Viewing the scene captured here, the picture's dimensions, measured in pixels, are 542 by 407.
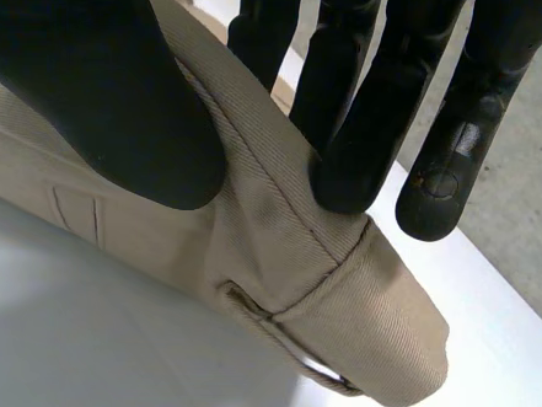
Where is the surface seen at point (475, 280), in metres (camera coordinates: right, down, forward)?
(0.242, 0.092, 0.566)

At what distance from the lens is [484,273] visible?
595mm

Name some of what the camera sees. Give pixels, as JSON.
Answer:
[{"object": "khaki shorts", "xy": [296, 242]}]

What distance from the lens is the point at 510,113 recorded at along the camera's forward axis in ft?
1.960

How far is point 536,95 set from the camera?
0.583m

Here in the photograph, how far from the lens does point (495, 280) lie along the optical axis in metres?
0.601

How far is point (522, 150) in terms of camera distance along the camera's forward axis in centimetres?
59.7

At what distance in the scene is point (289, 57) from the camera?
696 millimetres

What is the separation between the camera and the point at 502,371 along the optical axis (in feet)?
1.557

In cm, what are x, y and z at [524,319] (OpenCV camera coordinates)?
(30.8, 14.1, 57.6)

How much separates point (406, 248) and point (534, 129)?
23.4 centimetres

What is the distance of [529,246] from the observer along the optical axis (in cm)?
60.6
